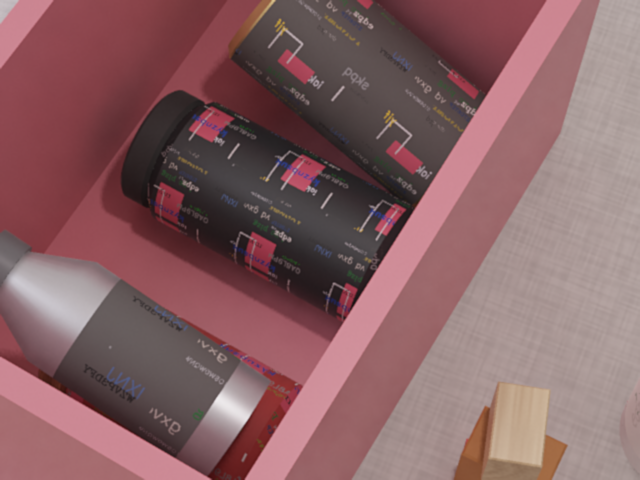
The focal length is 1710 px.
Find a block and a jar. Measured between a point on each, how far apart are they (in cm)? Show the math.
Block: at (516, 432), depth ≈ 69.4 cm
Jar: at (262, 201), depth ≈ 78.6 cm
Offset across the image ≈ 14.3 cm
Depth offset = 78.6 - 69.4 = 9.2 cm
Total distance = √(offset across the image² + depth offset²) = √(14.3² + 9.2²) = 17.0 cm
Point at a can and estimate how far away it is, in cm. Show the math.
Location: (361, 85)
Edge pixels: (316, 130), (403, 26)
Apparent size = √((403 - 316)² + (130 - 26)²) = 136 px
True size ≈ 6.5 cm
Distance = focal length · true size / apparent size = 1710 · 6.5 / 136 = 81.7 cm
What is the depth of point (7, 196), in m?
0.764
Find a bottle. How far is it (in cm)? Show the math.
Location: (126, 354)
Edge pixels: (77, 394), (144, 295)
Apparent size = √((144 - 77)² + (394 - 295)²) = 120 px
True size ≈ 4.9 cm
Distance = focal length · true size / apparent size = 1710 · 4.9 / 120 = 69.8 cm
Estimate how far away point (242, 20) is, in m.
0.899
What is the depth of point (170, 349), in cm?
69.2
